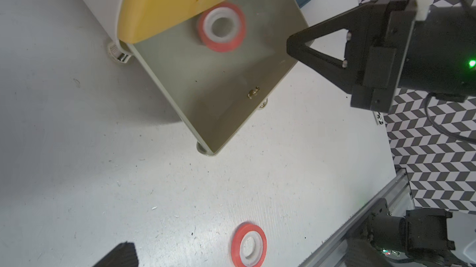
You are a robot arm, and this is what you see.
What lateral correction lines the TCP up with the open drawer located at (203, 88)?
1.1 in left

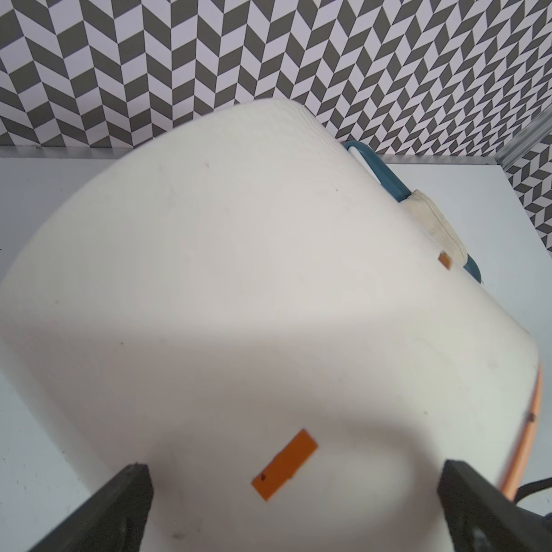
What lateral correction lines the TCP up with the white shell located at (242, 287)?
0.5 in left

